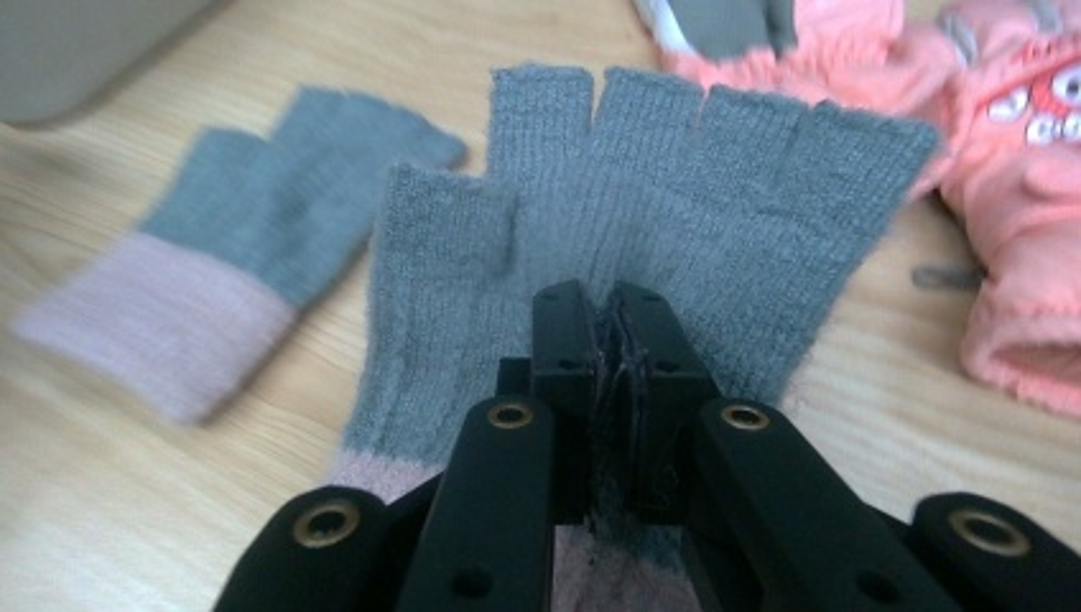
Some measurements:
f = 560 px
width (the pink cuff @ (164, 317)) ... 0.05 metres
